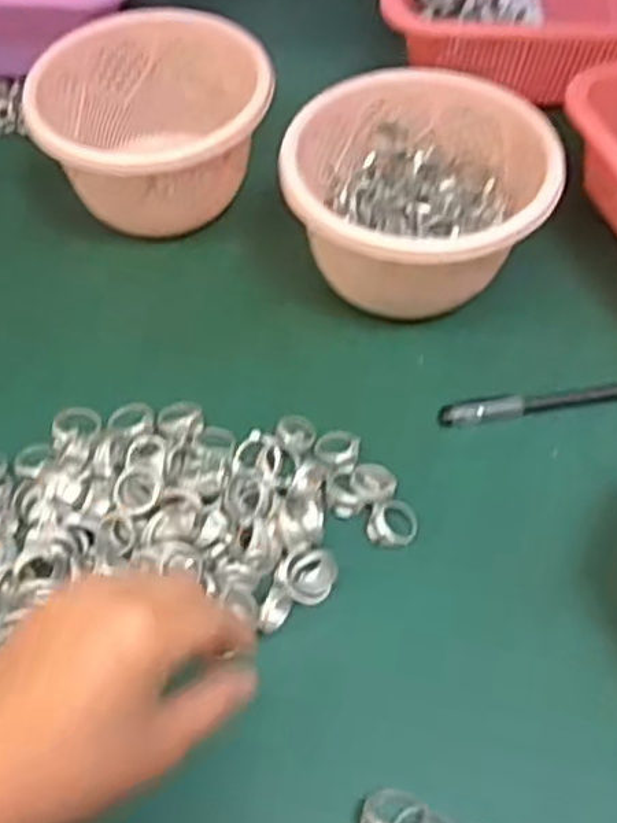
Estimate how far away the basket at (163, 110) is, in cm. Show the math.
Edge pixels: (20, 102), (272, 100)
Actual size ≈ 16.2 cm
Size in pixels = √((272 - 20)² + (102 - 100)²) = 252 px
Focal length ≈ 850 px
Depth = focal length × actual size / size in pixels = 850 × 16.2 / 252 = 54.6 cm
